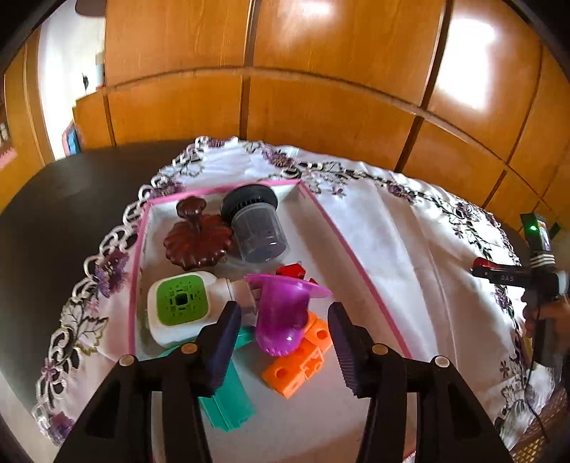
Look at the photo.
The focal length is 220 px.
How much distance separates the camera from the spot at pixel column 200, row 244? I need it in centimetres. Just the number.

17.0

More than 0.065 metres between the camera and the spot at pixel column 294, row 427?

Yes

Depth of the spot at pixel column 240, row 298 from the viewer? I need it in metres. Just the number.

0.138

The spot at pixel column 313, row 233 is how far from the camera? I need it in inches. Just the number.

9.1

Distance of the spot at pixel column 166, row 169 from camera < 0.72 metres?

Yes

